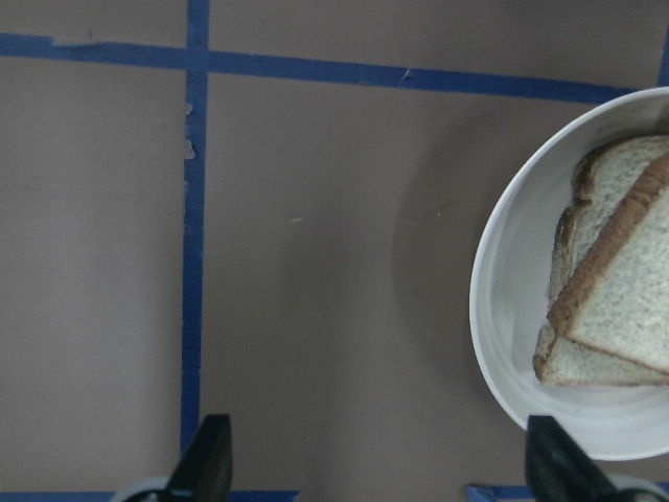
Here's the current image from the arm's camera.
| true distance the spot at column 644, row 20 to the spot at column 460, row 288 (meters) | 0.17 |
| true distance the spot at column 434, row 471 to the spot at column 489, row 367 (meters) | 0.09 |
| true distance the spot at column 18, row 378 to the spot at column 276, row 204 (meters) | 0.16 |
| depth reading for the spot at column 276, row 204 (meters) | 0.25 |
